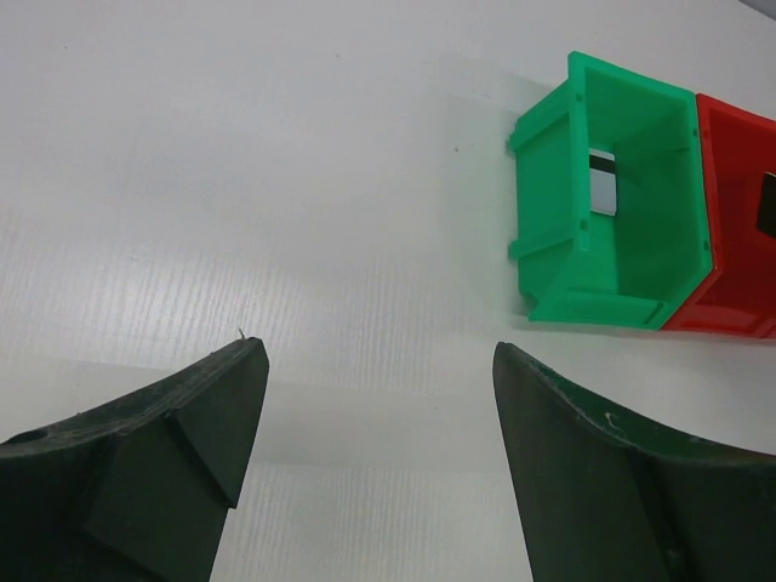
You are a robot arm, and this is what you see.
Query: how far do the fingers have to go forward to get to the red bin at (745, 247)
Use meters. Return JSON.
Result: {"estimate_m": 0.224}
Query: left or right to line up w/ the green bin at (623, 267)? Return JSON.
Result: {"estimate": "right"}
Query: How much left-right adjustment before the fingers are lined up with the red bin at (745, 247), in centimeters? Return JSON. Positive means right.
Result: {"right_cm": 32.0}
